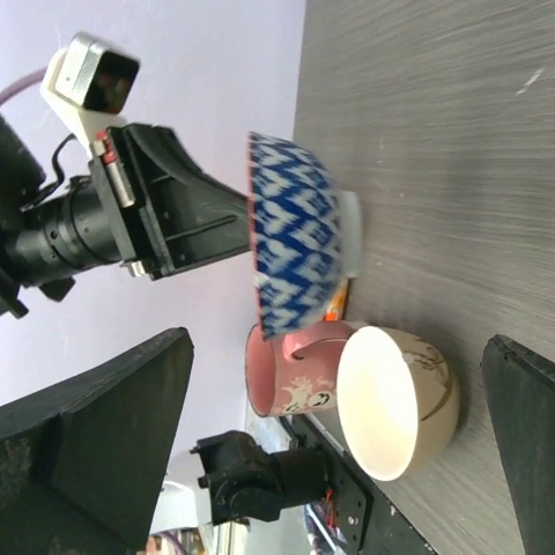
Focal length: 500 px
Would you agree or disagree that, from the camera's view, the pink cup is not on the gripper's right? Agree
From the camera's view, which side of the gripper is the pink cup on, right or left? Left
